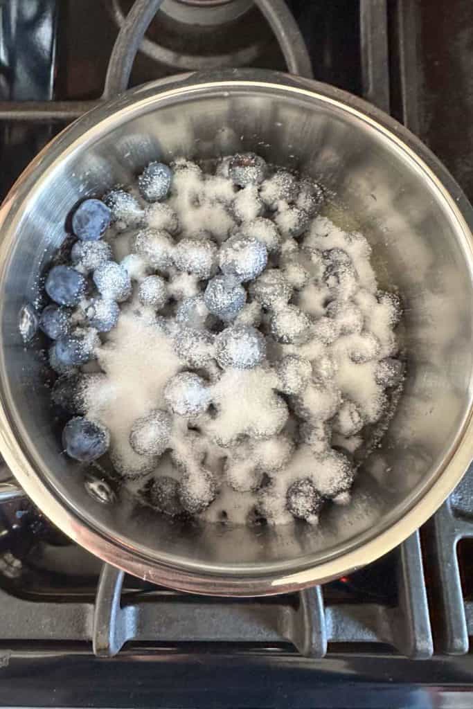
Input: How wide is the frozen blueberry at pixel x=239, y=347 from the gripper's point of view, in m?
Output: 0.017m
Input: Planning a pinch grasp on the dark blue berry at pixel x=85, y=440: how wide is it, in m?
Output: 0.016m
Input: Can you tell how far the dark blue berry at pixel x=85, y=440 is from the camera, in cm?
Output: 32.4cm
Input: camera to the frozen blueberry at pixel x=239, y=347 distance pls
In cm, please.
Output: 32.8cm
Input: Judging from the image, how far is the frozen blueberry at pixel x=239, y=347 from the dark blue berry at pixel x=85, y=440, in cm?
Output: 6.0cm
